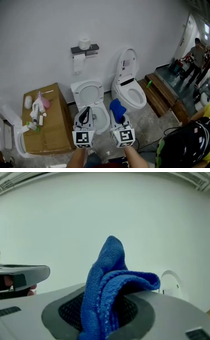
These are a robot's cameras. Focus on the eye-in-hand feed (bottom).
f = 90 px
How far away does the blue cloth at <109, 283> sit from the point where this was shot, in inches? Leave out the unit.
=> 3.4
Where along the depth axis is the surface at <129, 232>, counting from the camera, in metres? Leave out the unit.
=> 0.921
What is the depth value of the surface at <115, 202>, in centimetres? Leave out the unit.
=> 95.6
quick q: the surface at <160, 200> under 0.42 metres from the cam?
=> nope
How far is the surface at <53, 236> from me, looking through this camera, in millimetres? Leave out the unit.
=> 889
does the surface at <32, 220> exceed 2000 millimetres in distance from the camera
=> nope
